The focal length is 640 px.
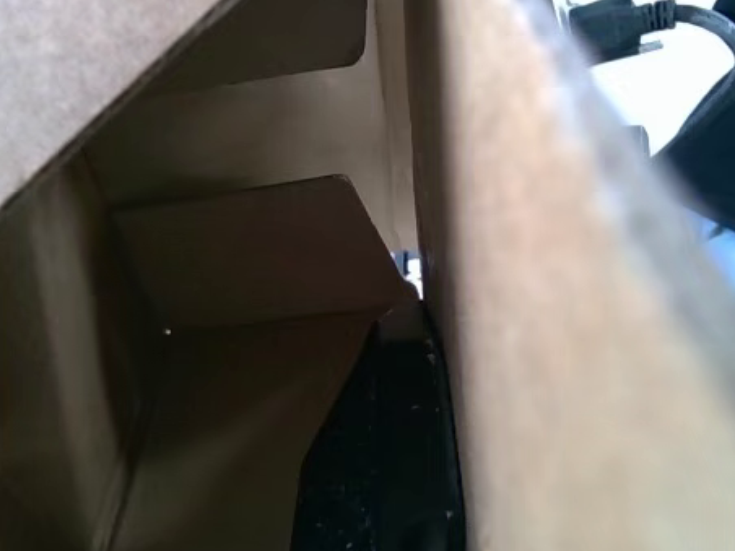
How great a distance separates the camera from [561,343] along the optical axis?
0.147 ft

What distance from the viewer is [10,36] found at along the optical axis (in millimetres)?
44

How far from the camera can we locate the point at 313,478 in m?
0.065

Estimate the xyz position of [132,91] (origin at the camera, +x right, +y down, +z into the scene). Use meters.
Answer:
(-0.017, -0.013, 0.046)

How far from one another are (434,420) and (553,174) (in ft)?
0.109

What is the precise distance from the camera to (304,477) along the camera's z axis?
0.215 feet

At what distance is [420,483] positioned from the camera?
62 millimetres

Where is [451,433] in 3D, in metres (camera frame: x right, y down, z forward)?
(0.009, 0.016, 0.066)

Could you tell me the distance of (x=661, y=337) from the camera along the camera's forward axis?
0.036 metres

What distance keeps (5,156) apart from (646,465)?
0.154 ft

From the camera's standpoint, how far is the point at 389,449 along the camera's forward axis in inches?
2.57

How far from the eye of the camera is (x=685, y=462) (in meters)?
0.035

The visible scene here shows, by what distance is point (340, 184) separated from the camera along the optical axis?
0.178 meters

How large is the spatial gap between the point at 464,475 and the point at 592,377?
0.027 meters

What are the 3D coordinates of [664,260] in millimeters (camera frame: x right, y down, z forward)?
(17, -1, 37)
